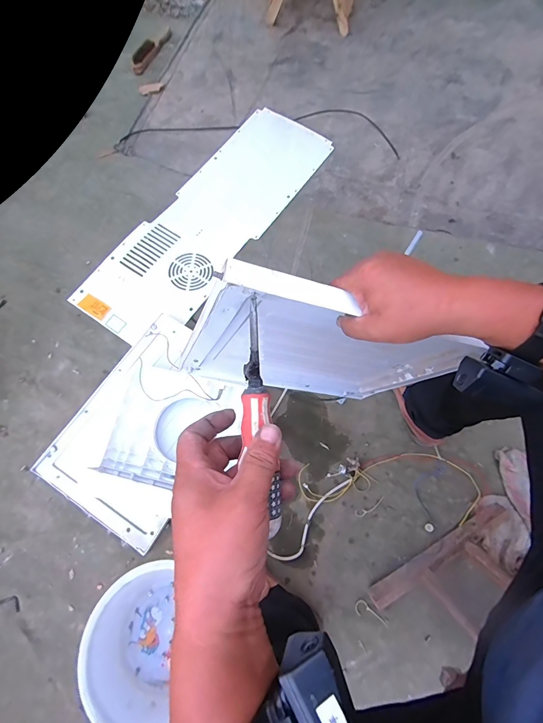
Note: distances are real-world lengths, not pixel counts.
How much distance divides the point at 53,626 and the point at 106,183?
3.441ft

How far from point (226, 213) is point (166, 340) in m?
0.429

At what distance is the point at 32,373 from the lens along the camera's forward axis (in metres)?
0.758

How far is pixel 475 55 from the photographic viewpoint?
112.5 cm

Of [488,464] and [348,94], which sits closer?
[488,464]

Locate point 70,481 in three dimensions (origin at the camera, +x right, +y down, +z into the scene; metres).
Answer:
(-0.410, 0.245, 0.671)

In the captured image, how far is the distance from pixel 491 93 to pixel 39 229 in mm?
1441

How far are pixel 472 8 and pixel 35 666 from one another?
88.21 inches

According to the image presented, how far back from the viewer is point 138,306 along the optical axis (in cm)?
81.5

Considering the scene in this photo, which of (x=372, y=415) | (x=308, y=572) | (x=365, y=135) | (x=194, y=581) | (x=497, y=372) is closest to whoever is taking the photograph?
(x=194, y=581)

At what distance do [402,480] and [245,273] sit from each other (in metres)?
0.612

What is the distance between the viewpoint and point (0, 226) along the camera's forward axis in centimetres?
87.5

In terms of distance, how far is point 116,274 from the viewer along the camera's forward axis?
2.763 feet

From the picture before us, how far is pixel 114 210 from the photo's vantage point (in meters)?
0.900

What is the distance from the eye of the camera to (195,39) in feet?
3.684

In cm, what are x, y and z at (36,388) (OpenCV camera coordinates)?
(-53.3, 6.0, 74.5)

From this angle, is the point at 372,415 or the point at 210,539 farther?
the point at 372,415

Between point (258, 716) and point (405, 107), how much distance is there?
1395mm

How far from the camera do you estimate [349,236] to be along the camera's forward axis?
863 millimetres

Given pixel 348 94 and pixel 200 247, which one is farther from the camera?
pixel 348 94

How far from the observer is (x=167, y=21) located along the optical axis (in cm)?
115.4

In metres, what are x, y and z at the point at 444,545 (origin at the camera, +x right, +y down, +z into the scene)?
(0.337, 0.360, 0.641)

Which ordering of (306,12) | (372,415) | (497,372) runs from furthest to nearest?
(306,12) → (372,415) → (497,372)
